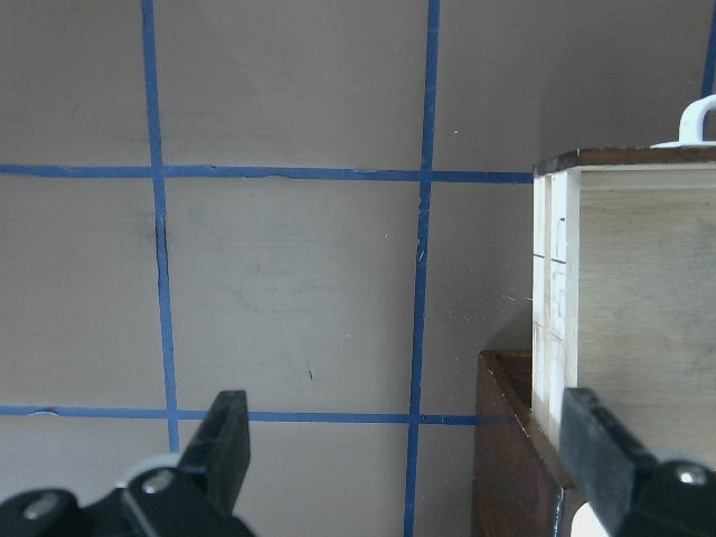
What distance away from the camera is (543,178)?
354 mm

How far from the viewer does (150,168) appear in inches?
18.31

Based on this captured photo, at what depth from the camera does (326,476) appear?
529 mm

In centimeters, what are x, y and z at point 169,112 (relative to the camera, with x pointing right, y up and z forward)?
(-17.2, 13.5, 45.5)

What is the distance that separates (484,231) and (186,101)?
11.33 inches

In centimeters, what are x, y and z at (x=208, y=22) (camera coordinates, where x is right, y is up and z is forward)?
(-13.3, 20.6, 44.0)

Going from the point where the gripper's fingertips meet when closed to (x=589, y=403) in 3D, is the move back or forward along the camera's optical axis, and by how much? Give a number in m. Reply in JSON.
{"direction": "back", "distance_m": 0.030}

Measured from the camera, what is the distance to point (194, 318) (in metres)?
0.49

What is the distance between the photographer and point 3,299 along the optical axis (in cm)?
49.0

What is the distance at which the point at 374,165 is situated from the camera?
0.47 m

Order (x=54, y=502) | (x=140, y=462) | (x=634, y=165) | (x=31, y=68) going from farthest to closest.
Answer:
(x=140, y=462), (x=31, y=68), (x=634, y=165), (x=54, y=502)

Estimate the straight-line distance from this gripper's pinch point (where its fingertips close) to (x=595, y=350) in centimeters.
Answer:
26.5

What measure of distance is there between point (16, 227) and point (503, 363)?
1.513ft

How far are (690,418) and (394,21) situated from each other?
38.6 centimetres

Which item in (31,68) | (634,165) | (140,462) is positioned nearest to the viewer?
(634,165)

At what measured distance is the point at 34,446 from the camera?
1.715 feet

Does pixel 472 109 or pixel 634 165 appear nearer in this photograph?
pixel 634 165

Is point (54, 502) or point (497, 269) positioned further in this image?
point (497, 269)

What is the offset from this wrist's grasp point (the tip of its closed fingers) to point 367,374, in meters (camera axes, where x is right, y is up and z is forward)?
(-0.011, -0.065, 0.347)

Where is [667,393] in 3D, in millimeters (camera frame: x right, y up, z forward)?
(217, -91, 377)

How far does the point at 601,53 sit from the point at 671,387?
279mm

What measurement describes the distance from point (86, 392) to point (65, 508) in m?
0.48

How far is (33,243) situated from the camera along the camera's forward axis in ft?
1.57

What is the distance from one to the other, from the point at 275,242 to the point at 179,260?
9.1 cm

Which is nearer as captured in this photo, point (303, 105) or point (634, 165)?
point (634, 165)

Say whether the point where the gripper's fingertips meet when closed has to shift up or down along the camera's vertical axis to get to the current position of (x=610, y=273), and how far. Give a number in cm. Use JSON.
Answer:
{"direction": "up", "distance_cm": 3.4}

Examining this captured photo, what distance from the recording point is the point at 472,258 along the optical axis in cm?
48.3
